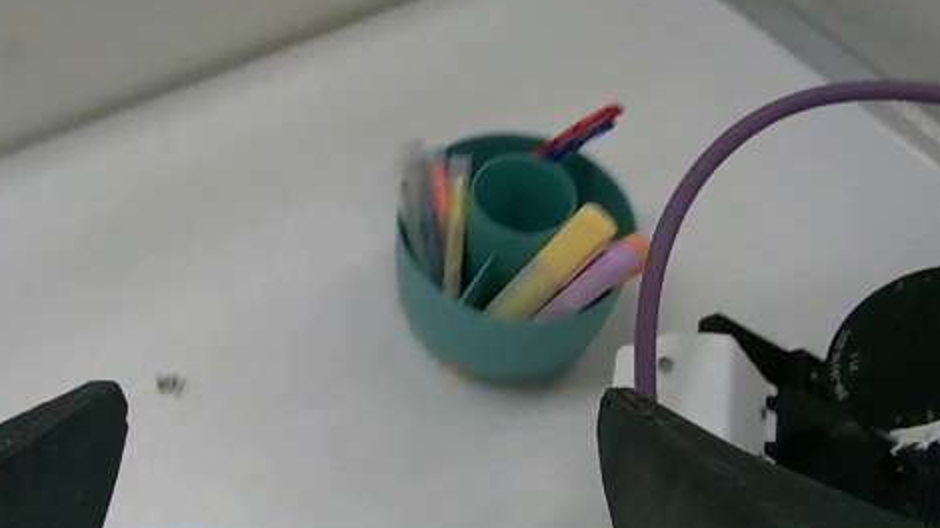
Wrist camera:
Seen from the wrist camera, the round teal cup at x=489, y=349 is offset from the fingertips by 6.6 centimeters to the right.
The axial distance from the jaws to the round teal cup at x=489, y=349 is 20.2 centimeters.
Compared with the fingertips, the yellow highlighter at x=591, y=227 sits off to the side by 11.7 centimeters to the right.
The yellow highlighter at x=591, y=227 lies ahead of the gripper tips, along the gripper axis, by 22.9 centimeters.
